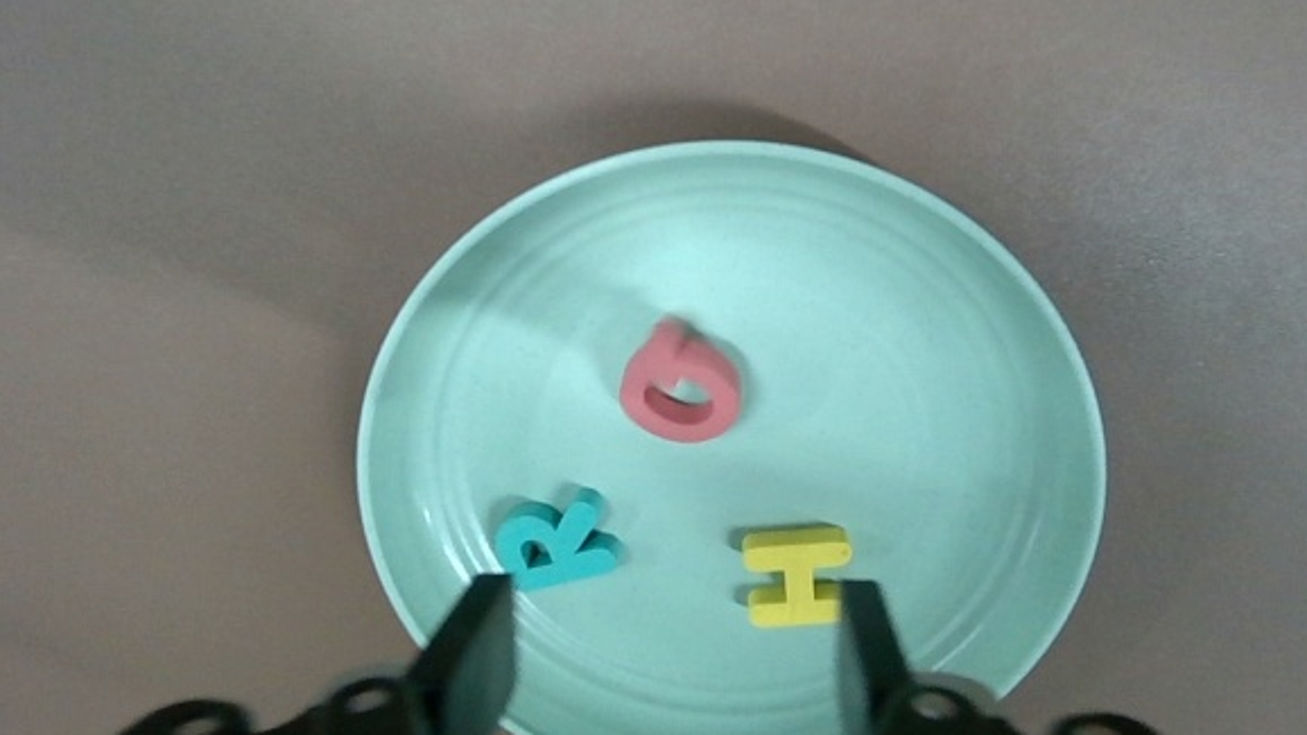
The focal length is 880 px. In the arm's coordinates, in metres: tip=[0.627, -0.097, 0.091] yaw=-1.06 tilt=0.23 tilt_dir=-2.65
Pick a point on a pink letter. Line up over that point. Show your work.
Pink letter: pixel (684, 383)
Where the gripper would land: (694, 440)
Offset right in the image ≈ -0.001 m
Offset up in the image ≈ 0.016 m
Image right, in the arm's axes = (cos(yaw), sin(yaw)) = (cos(-1.06), sin(-1.06)) = (0.489, -0.872)
Image up, in the arm's axes = (-sin(yaw), cos(yaw)) = (0.872, 0.489)
Move = offset right · image right + offset up · image up = -0.001 · (0.489, -0.872) + 0.016 · (0.872, 0.489) = (0.013, 0.009) m
New position = tip + move = (0.627, -0.097) + (0.013, 0.009) = (0.640, -0.088) m
Distance to move = √(0.013² + 0.009²) = 0.016 m
Lined up to begin with (within 0.02 m)? 0.016 < 0.02, so yes
